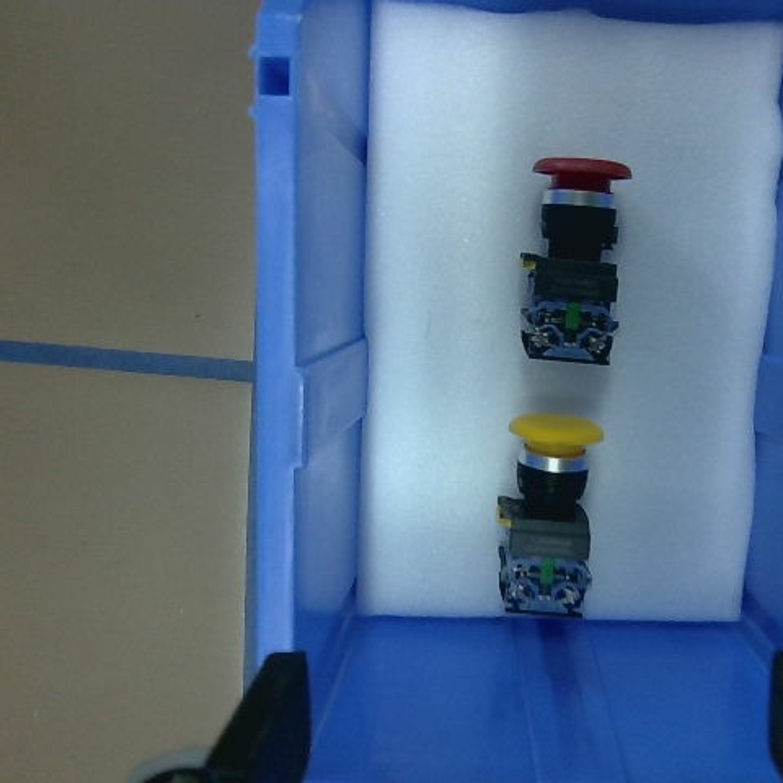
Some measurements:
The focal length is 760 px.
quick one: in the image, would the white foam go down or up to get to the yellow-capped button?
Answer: Down.
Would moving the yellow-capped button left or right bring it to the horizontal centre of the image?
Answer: Left.
